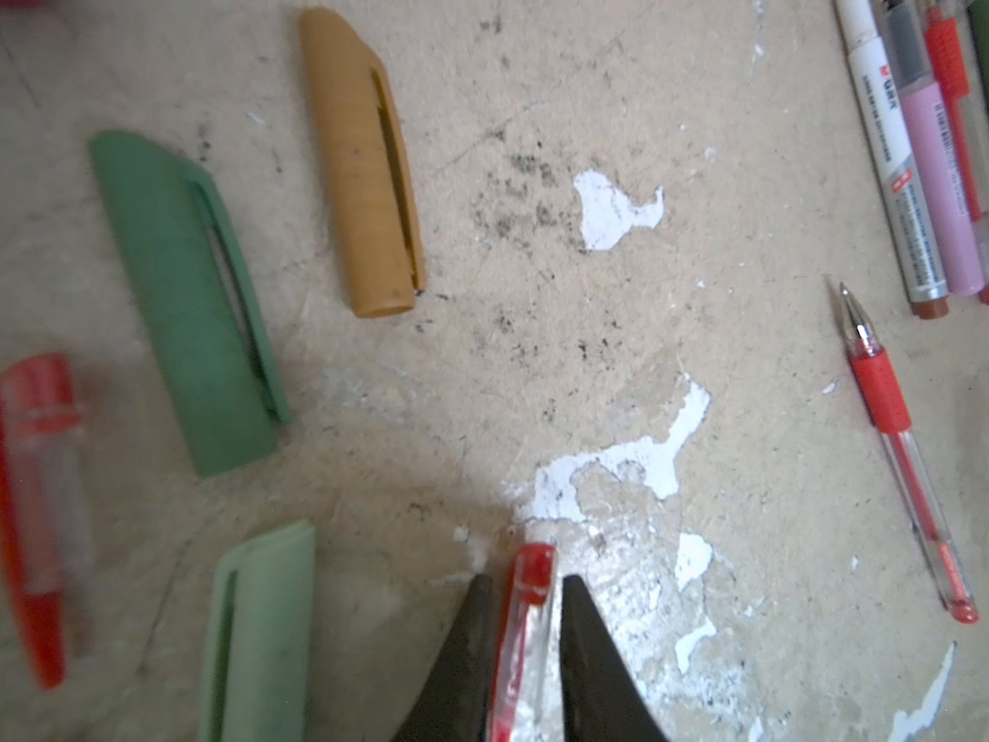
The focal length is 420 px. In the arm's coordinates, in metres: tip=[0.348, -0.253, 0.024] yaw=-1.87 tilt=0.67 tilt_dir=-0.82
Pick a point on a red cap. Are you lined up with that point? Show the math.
Red cap: at (517, 648)
Spot straight below the gripper: (523, 598)
Offset right in the picture ≈ 0.000 m
Offset up in the picture ≈ -0.013 m
Picture right, in the arm's axes = (cos(yaw), sin(yaw)) = (cos(-1.87), sin(-1.87)) = (-0.295, -0.956)
Picture up, in the arm's axes = (-sin(yaw), cos(yaw)) = (0.956, -0.295)
Move = offset right × picture right + offset up × picture up = 0.000 × (-0.295, -0.956) + (-0.013) × (0.956, -0.295) = (-0.012, 0.004) m
Target = tip + move = (0.348, -0.253) + (-0.012, 0.004) = (0.336, -0.249) m
Distance to move = √((-0.012)² + 0.004²) = 0.013 m
Lined up (within 0.02 m)? 0.013 < 0.02, so yes
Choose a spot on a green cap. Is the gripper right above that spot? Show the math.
Green cap: at (190, 302)
Spot straight below the gripper: (523, 598)
Offset right in the picture ≈ -0.065 m
Offset up in the picture ≈ 0.058 m
Picture right, in the arm's axes = (cos(yaw), sin(yaw)) = (cos(-1.87), sin(-1.87)) = (-0.295, -0.956)
Picture up, in the arm's axes = (-sin(yaw), cos(yaw)) = (0.956, -0.295)
Move = offset right × picture right + offset up × picture up = -0.065 × (-0.295, -0.956) + 0.058 × (0.956, -0.295) = (0.075, 0.045) m
Target = tip + move = (0.348, -0.253) + (0.075, 0.045) = (0.423, -0.208) m
Distance to move = √(0.075² + 0.045²) = 0.087 m
Lined up (within 0.02 m)? 0.087 ≥ 0.02, so no
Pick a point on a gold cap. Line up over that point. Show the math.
Gold cap: at (360, 167)
Spot straight below the gripper: (523, 598)
Offset right in the picture ≈ -0.038 m
Offset up in the picture ≈ 0.087 m
Picture right, in the arm's axes = (cos(yaw), sin(yaw)) = (cos(-1.87), sin(-1.87)) = (-0.295, -0.956)
Picture up, in the arm's axes = (-sin(yaw), cos(yaw)) = (0.956, -0.295)
Move = offset right × picture right + offset up × picture up = -0.038 × (-0.295, -0.956) + 0.087 × (0.956, -0.295) = (0.094, 0.011) m
Target = tip + move = (0.348, -0.253) + (0.094, 0.011) = (0.442, -0.242) m
Distance to move = √(0.094² + 0.011²) = 0.095 m
Lined up before the move (within 0.02 m)? 0.095 ≥ 0.02, so no
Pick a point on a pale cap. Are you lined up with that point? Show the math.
Pale cap: at (258, 629)
Spot straight below the gripper: (523, 598)
Offset right in the picture ≈ -0.053 m
Offset up in the picture ≈ 0.005 m, after correcting for the viewing angle (in raw pixels, the point is below the landing spot)
Picture right, in the arm's axes = (cos(yaw), sin(yaw)) = (cos(-1.87), sin(-1.87)) = (-0.295, -0.956)
Picture up, in the arm's axes = (-sin(yaw), cos(yaw)) = (0.956, -0.295)
Move = offset right × picture right + offset up × picture up = -0.053 × (-0.295, -0.956) + 0.005 × (0.956, -0.295) = (0.020, 0.049) m
Target = tip + move = (0.348, -0.253) + (0.020, 0.049) = (0.368, -0.204) m
Distance to move = √(0.020² + 0.049²) = 0.053 m
Lined up (within 0.02 m)? 0.053 ≥ 0.02, so no
